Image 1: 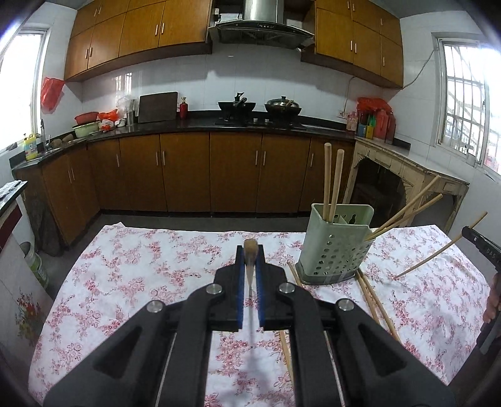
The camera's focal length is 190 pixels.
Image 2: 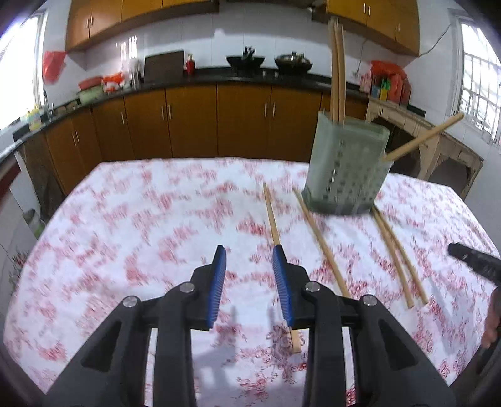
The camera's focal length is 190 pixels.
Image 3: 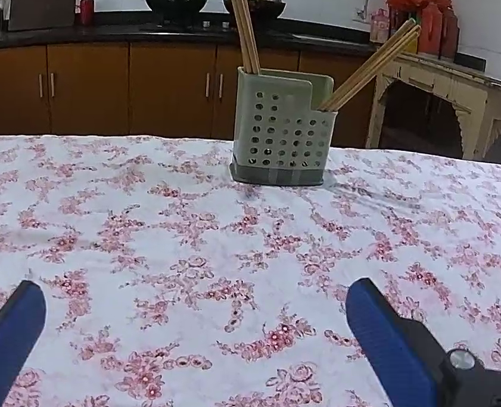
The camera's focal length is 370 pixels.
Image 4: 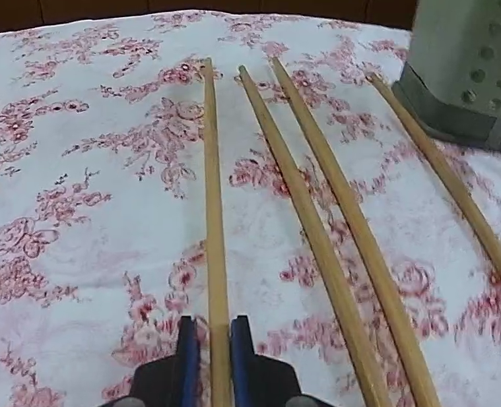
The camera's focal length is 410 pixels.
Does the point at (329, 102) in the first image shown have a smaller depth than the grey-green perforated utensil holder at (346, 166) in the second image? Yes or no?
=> No
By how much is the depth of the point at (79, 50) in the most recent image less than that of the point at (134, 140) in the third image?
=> 12.7 in
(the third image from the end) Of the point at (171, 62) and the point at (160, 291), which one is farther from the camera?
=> The point at (171, 62)
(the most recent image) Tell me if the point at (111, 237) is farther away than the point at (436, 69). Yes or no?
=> No
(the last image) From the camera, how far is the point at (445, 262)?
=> Around 6.2 in
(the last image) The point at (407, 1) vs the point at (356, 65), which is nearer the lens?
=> The point at (356, 65)
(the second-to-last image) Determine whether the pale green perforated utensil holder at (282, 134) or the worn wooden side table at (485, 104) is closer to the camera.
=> The pale green perforated utensil holder
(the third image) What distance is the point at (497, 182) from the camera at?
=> Around 25.3 in
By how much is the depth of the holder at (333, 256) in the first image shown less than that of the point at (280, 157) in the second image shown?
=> 48.2 in
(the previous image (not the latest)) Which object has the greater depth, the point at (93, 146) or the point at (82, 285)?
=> The point at (93, 146)
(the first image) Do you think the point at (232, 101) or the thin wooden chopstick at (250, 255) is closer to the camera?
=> The thin wooden chopstick at (250, 255)
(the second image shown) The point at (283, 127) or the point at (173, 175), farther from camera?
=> The point at (283, 127)
